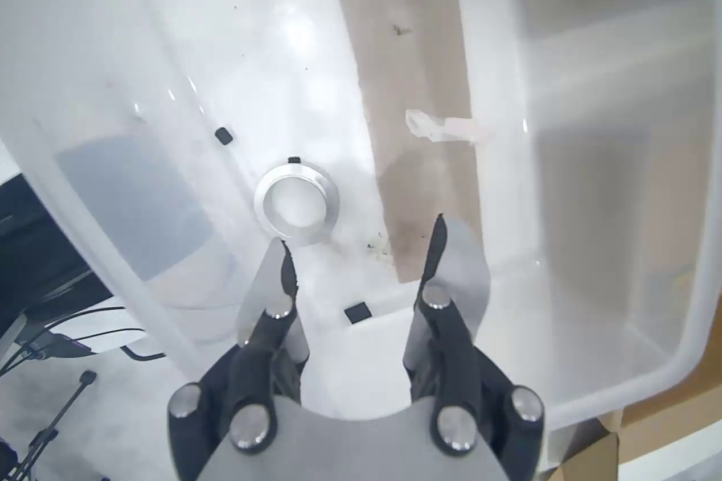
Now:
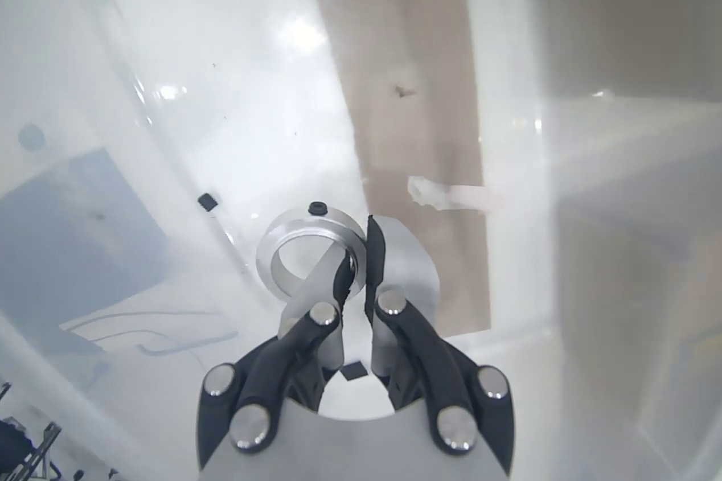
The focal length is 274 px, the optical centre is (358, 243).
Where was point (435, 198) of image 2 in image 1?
[431, 131]
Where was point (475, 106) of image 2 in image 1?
[461, 44]
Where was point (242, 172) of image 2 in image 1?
[256, 106]
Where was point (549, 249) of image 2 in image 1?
[533, 179]
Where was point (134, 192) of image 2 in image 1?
[153, 129]
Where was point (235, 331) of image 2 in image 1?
[244, 274]
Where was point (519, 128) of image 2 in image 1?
[500, 64]
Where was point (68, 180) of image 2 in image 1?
[89, 120]
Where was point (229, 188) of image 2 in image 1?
[242, 124]
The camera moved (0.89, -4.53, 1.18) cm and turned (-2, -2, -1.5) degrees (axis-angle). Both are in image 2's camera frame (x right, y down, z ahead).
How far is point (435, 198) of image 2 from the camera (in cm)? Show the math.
Same point in image 1: (431, 131)
Lens distortion: small
Without the rotation = (431, 131) rotated by (2, 2, 1.5) degrees = (446, 121)
Disparity in y = 121 - 198 = -77 px
Pixels from centre = 121 - 243 = -122 px
Depth = (focal length * move down - pixels from centre * move ahead) / disparity = (274 * (-4.53) - (-122) * 1.18) / (-77) = (-1241.22 - (-143.96)) / (-77) = -1097.26 / (-77) = 14.3 cm
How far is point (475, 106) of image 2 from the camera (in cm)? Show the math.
Same point in image 1: (461, 44)
Lens distortion: too large to triangulate
Depth: about 11.8 cm
